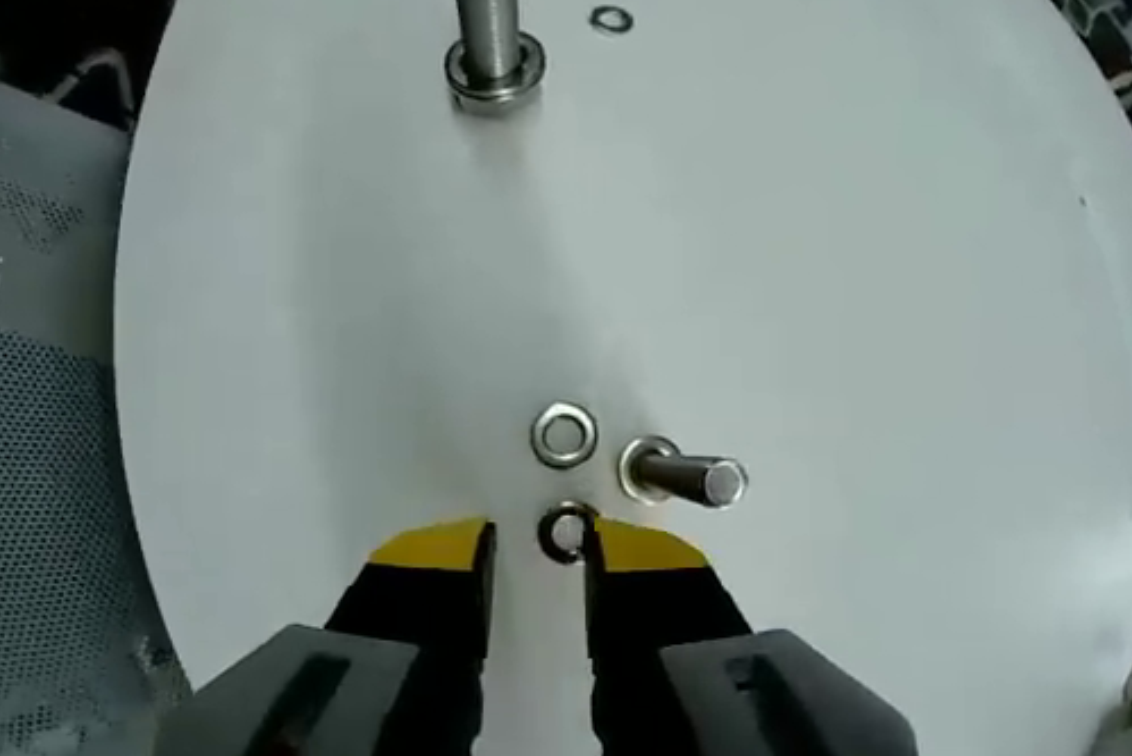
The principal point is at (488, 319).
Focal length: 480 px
Relative to the camera, where is the loose bolt? Axes are x right, y down, z forward; units are millimetres. (33, 33, 90)
